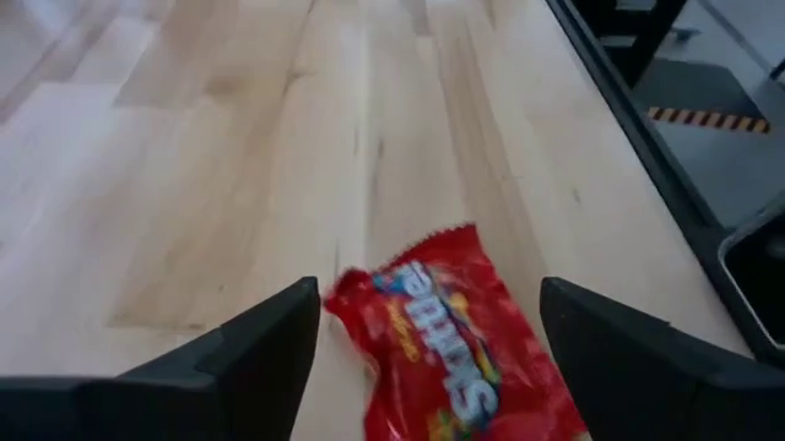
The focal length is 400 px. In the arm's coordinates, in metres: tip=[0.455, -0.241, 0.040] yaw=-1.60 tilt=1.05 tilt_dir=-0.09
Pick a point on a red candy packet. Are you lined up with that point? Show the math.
Red candy packet: pixel (470, 385)
Spot straight below the gripper: (422, 326)
Offset right in the picture ~ 0.015 m
Offset up in the picture ~ -0.016 m
Picture right, in the arm's axes = (cos(yaw), sin(yaw)) = (cos(-1.60), sin(-1.60)) = (-0.029, -1.000)
Picture up, in the arm's axes = (-sin(yaw), cos(yaw)) = (1.000, -0.029)
Move = offset right * picture right + offset up * picture up = 0.015 * (-0.029, -1.000) + (-0.016) * (1.000, -0.029) = (-0.016, -0.015) m
Goal = tip + move = (0.455, -0.241) + (-0.016, -0.015) = (0.439, -0.256) m
Length of the move = sqrt((-0.016)**2 + (-0.015)**2) = 0.022 m
Lined up (within 0.02 m)? 0.022 >= 0.02, so no
